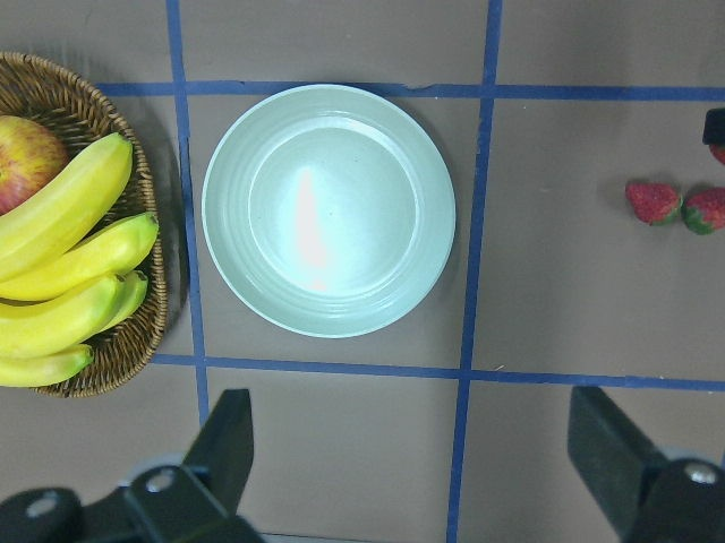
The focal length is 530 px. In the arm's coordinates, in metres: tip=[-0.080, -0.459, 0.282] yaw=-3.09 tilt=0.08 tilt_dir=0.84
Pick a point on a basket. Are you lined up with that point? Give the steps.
Basket: pixel (41, 91)
Spot straight below the gripper: (413, 229)
Error right in the picture ≈ -0.286 m
Error up in the picture ≈ 0.112 m
Picture right, in the arm's axes = (cos(yaw), sin(yaw)) = (cos(-3.09), sin(-3.09)) = (-0.999, -0.052)
Picture up, in the arm's axes = (-sin(yaw), cos(yaw)) = (0.052, -0.999)
Move = error right × picture right + error up × picture up = -0.286 × (-0.999, -0.052) + 0.112 × (0.052, -0.999) = (0.292, -0.097) m
New position = tip + move = (-0.080, -0.459) + (0.292, -0.097) = (0.212, -0.556) m
Distance to move = √(0.292² + (-0.097)²) = 0.308 m
Lined up (within 0.02 m)? 0.308 ≥ 0.02, so no
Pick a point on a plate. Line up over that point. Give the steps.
Plate: pixel (329, 206)
Spot straight below the gripper: (413, 229)
Error right in the picture ≈ -0.067 m
Error up in the picture ≈ 0.018 m
Picture right, in the arm's axes = (cos(yaw), sin(yaw)) = (cos(-3.09), sin(-3.09)) = (-0.999, -0.052)
Picture up, in the arm's axes = (-sin(yaw), cos(yaw)) = (0.052, -0.999)
Move = error right × picture right + error up × picture up = -0.067 × (-0.999, -0.052) + 0.018 × (0.052, -0.999) = (0.068, -0.014) m
New position = tip + move = (-0.080, -0.459) + (0.068, -0.014) = (-0.012, -0.473) m
Distance to move = √(0.068² + (-0.014)²) = 0.069 m
Lined up before the move (within 0.02 m)? 0.069 ≥ 0.02, so no
